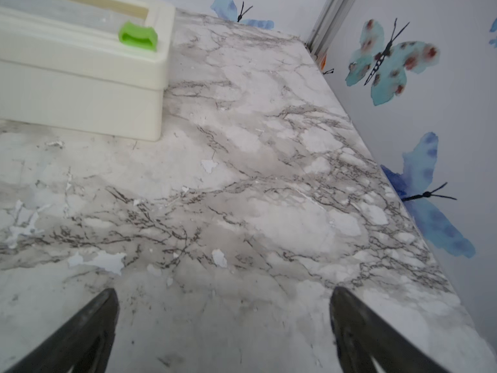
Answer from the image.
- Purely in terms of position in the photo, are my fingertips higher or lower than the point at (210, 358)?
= higher
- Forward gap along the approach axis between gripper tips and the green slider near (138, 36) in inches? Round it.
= 4
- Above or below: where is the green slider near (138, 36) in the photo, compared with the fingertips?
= above
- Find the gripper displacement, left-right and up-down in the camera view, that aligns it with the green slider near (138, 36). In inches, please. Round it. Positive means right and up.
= (-2, 4)
